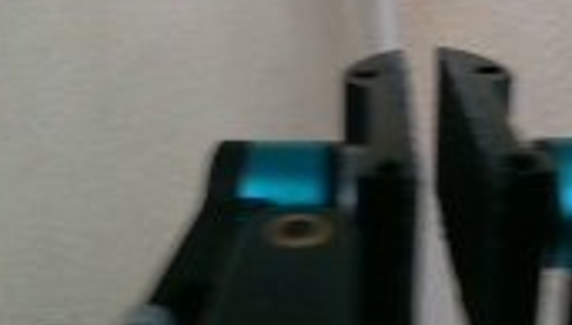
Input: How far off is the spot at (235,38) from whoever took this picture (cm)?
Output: The estimated depth of the spot at (235,38) from the camera is 19.5 cm.
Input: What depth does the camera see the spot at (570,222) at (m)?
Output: Along the camera's viewing axis, the spot at (570,222) is 0.076 m out.
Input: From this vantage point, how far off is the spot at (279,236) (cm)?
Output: Measured from the camera, the spot at (279,236) is 7.2 cm away.
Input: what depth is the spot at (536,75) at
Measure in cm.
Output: The depth of the spot at (536,75) is 17.6 cm.
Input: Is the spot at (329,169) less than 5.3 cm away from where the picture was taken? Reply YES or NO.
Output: NO
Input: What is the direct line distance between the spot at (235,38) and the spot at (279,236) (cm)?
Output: distance from the spot at (235,38) to the spot at (279,236) is roughly 13.0 cm
